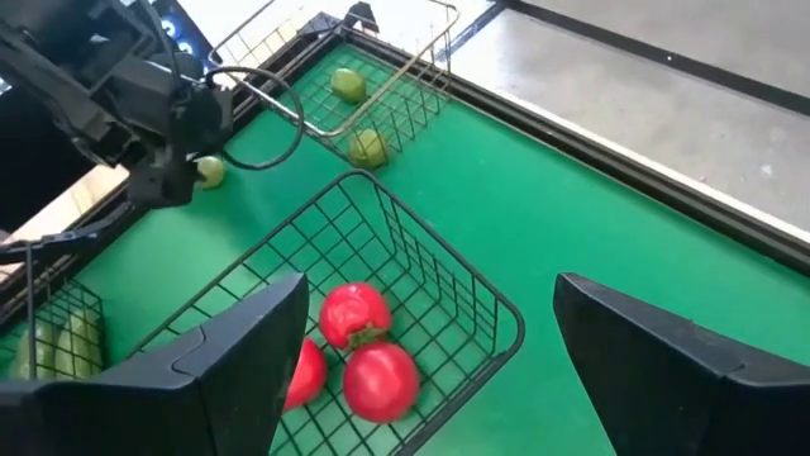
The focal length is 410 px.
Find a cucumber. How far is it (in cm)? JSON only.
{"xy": [77, 359], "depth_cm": 49.6}
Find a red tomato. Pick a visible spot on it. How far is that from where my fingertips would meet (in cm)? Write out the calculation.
Where the fingertips would meet: at (446, 298), depth ≈ 10.9 cm
Red tomato: at (381, 378), depth ≈ 35.6 cm
Ahead = object depth - fingertip depth = 35.6 - 10.9 = 24.7 cm
Right of the fingertips ≈ -3.2 cm
Down from the fingertips ≈ 11.1 cm
Distance = √(ahead² + right² + down²) = √(24.7² + (-3.2)² + 11.1²) = 27.3 cm
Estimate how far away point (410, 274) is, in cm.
45.8
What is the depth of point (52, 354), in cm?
50.0
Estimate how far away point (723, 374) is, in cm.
6.1
